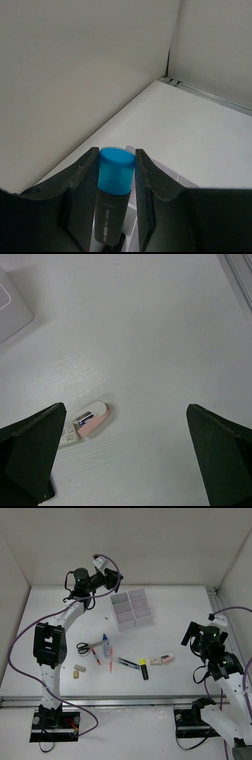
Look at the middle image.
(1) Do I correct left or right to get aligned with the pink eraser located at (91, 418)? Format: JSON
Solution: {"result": "left"}
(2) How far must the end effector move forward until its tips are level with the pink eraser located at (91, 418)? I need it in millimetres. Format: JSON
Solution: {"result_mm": 93}
